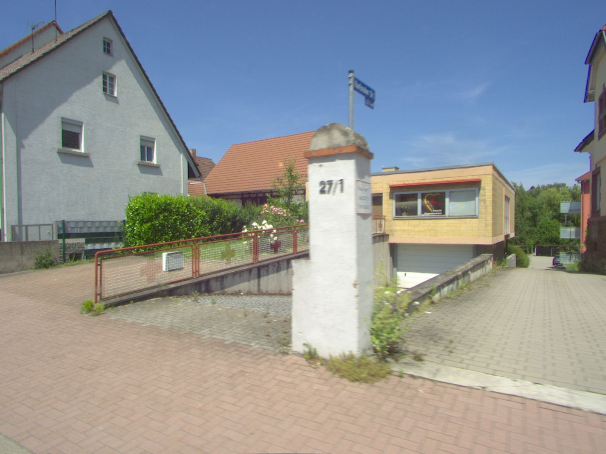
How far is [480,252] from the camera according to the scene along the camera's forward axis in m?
16.7

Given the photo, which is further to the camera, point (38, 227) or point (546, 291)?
point (38, 227)

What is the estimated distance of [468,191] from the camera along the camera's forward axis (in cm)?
1670

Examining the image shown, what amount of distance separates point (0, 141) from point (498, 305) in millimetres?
18055

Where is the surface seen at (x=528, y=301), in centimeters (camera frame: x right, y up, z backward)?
(490, -157, -835)

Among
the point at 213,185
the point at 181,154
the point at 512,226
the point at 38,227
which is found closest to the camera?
the point at 38,227

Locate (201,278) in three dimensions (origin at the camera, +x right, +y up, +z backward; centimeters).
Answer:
(-230, -112, -831)

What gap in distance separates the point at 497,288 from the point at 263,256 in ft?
23.2

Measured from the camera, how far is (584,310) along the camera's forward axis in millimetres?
7413

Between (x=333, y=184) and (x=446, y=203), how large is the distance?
1810 centimetres

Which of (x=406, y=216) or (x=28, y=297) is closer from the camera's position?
(x=28, y=297)

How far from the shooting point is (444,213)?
2046 centimetres

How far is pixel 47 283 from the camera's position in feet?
29.1

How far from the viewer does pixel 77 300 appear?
277 inches

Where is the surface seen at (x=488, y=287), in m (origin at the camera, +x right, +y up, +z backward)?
(5.16, -1.63, -10.59)

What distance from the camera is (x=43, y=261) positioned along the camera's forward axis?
11.7m

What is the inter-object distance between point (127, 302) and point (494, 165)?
1535 centimetres

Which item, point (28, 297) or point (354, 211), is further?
point (28, 297)

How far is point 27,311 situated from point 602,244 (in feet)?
72.0

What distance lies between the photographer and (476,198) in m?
16.5

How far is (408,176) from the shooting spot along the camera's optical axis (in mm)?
18020

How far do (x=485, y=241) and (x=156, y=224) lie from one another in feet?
44.6

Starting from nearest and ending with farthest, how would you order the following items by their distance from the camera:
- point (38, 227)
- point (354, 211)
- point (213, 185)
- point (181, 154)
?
point (354, 211)
point (38, 227)
point (181, 154)
point (213, 185)
